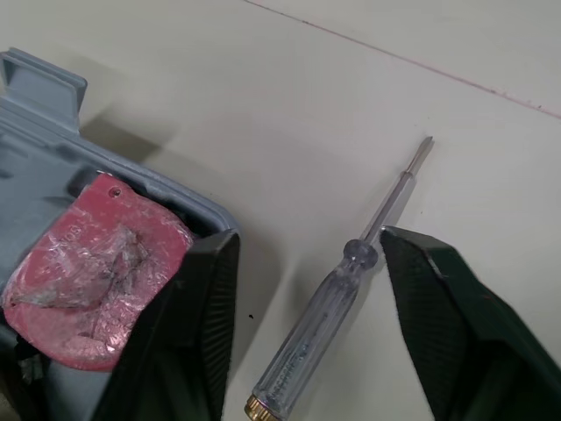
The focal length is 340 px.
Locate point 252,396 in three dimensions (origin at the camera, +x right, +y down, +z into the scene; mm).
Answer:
(-9, 58, 107)

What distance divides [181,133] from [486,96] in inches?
5.58

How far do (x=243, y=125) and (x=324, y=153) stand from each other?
3.9 centimetres

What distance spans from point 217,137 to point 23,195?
0.082 meters

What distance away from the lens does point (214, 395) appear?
72 mm

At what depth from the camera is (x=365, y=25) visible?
0.590 ft

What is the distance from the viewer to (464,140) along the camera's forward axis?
0.490 feet

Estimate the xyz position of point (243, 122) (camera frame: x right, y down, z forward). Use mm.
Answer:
(-18, -40, 156)

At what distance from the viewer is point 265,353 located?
0.118 metres

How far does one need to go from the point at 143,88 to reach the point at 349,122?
9.9cm

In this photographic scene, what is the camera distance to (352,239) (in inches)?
5.17

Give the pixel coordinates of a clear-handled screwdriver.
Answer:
(324,332)

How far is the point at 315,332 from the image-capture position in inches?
4.60

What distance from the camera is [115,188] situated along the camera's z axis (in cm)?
12.7

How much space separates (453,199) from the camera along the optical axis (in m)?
0.138

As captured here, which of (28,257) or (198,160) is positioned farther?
(198,160)
